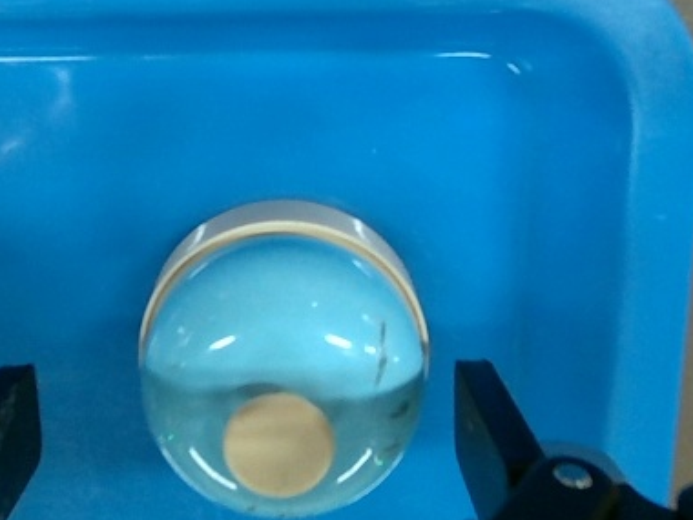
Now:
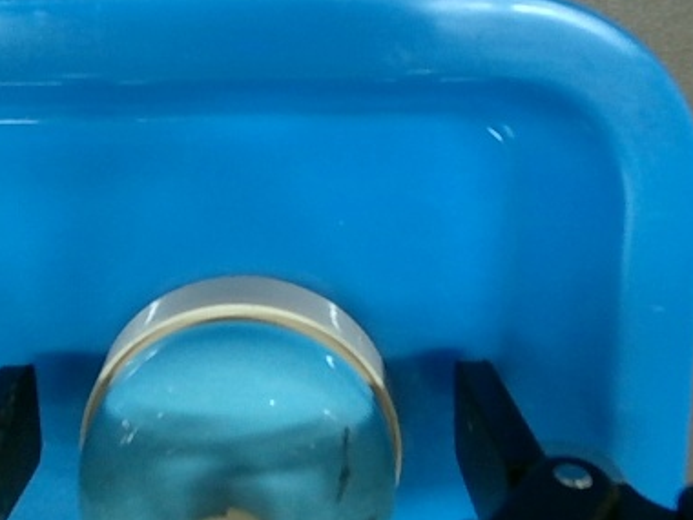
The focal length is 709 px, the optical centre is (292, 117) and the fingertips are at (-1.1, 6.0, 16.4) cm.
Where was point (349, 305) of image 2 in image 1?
[374, 224]
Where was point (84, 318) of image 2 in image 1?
[120, 256]
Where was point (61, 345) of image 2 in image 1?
[97, 287]
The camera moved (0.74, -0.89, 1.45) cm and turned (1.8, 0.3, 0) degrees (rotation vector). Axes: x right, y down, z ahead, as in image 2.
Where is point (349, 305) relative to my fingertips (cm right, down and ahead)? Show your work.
Same point in image 1: (374, 224)
Lens distortion: small
Corrected for the turn = (374, 224) rotated by (-1.8, -0.3, 0) degrees = (371, 247)
Parallax in y = 247 − 305 = -58 px
Pixels from centre = 247 − 117 = 130 px
Depth = (focal length × move down − pixels from centre × move ahead) / parallax = (709 × (-0.89) − 130 × 1.45) / (-58) = (-631.01 − 188.5) / (-58) = -819.51 / (-58) = 14.1 cm
Right of the camera = (x − centre x) × depth / focal length = (349 − 292) × 14.1 / 709 = 1.1 cm
Down from the camera = (y − centre y) × depth / focal length = (305 − 117) × 14.1 / 709 = 3.7 cm
Offset = (right, down, depth) − fingertips = (1.1, 3.7, 14.1) − (-1.1, 6.0, 16.4) = (2.2, -2.3, -2.3) cm
Between the fingers? no
